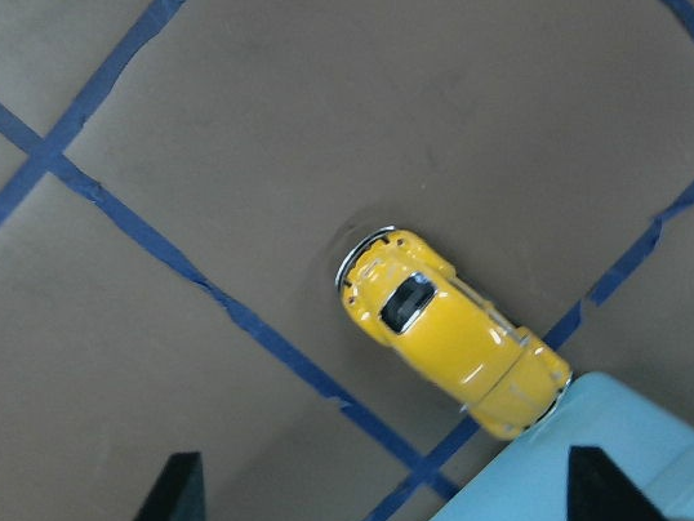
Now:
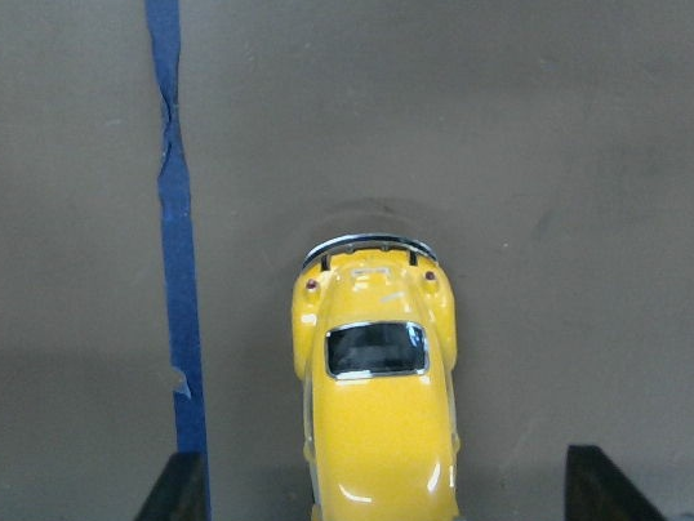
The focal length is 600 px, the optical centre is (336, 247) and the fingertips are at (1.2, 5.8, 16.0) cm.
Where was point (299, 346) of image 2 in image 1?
[372, 333]
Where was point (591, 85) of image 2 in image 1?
[384, 72]
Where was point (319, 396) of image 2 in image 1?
[403, 347]
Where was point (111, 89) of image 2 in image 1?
[172, 303]
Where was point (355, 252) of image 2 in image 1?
[356, 263]
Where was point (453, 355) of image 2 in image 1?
[448, 267]
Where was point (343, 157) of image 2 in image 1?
[307, 223]
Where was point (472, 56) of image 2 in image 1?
[317, 119]
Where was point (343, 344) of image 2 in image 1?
[391, 313]
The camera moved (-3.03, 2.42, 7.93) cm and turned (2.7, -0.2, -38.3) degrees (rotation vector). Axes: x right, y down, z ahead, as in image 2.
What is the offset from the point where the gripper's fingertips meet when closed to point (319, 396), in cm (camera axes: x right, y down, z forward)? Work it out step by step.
Match in image 1: (403, 347)
Lens distortion: small
Without the rotation = (403, 347) rotated by (-2.7, 0.2, 38.3) degrees = (319, 395)
Parallax in y = 395 - 396 = -1 px, too small to triangulate
Depth ≈ 15.8 cm
Right of the camera = (x - centre x) · depth / focal length = (319 - 336) · 15.8 / 600 = -0.4 cm
Down from the camera = (y - centre y) · depth / focal length = (396 - 247) · 15.8 / 600 = 3.9 cm
From the fingertips = (right, down, depth) - fingertips = (-0.4, 3.9, 15.8) - (1.2, 5.8, 16.0) = (-1.6, -1.9, -0.2) cm
Between the fingers? no
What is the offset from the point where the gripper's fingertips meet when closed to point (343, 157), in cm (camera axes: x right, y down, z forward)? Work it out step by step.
Match in image 1: (307, 223)
Lens distortion: small
Without the rotation = (307, 223) rotated by (-2.7, 0.2, 38.3) degrees = (321, 237)
Parallax in y = 237 - 157 = 80 px
Pixels from centre = 237 - 247 = -10 px
Depth = (focal length · move down - pixels from centre · move ahead) / parallax = (600 · 2.42 - (-10) · 7.93) / 80 = (1452 - (-79.3)) / 80 = 1531.3 / 80 = 19.1 cm
Right of the camera = (x - centre x) · depth / focal length = (343 - 336) · 19.1 / 600 = 0.2 cm
Down from the camera = (y - centre y) · depth / focal length = (157 - 247) · 19.1 / 600 = -2.9 cm
From the fingertips = (right, down, depth) - fingertips = (0.2, -2.9, 19.1) - (1.2, 5.8, 16.0) = (-1.0, -8.7, 3.1) cm
Between the fingers? no
